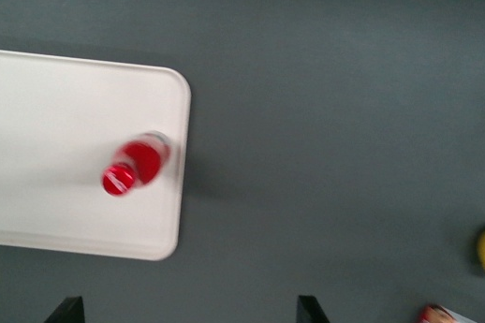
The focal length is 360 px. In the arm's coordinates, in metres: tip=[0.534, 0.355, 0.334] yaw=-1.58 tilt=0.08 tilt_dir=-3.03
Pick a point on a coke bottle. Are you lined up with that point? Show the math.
Coke bottle: at (135, 167)
Going straight down, the gripper lands at: (200, 164)
Offset right in the picture ≈ -0.055 m
Offset up in the picture ≈ 0.027 m
Picture right, in the arm's axes = (cos(yaw), sin(yaw)) = (cos(-1.58), sin(-1.58)) = (-0.009, -1.000)
Picture up, in the arm's axes = (-sin(yaw), cos(yaw)) = (1.000, -0.009)
Move = offset right × picture right + offset up × picture up = -0.055 × (-0.009, -1.000) + 0.027 × (1.000, -0.009) = (0.027, 0.055) m
Target = tip + move = (0.534, 0.355) + (0.027, 0.055) = (0.561, 0.410) m
Distance to move = √(0.027² + 0.055²) = 0.061 m
Lined up (within 0.02 m)? 0.061 ≥ 0.02, so no
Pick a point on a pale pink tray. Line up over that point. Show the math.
Pale pink tray: at (8, 141)
Going straight down, the gripper lands at: (200, 164)
Offset right in the picture ≈ -0.256 m
Offset up in the picture ≈ 0.038 m
Picture right, in the arm's axes = (cos(yaw), sin(yaw)) = (cos(-1.58), sin(-1.58)) = (-0.009, -1.000)
Picture up, in the arm's axes = (-sin(yaw), cos(yaw)) = (1.000, -0.009)
Move = offset right × picture right + offset up × picture up = -0.256 × (-0.009, -1.000) + 0.038 × (1.000, -0.009) = (0.040, 0.256) m
Target = tip + move = (0.534, 0.355) + (0.040, 0.256) = (0.574, 0.611) m
Distance to move = √(0.040² + 0.256²) = 0.259 m
Lined up to begin with (within 0.02 m)? 0.259 ≥ 0.02, so no
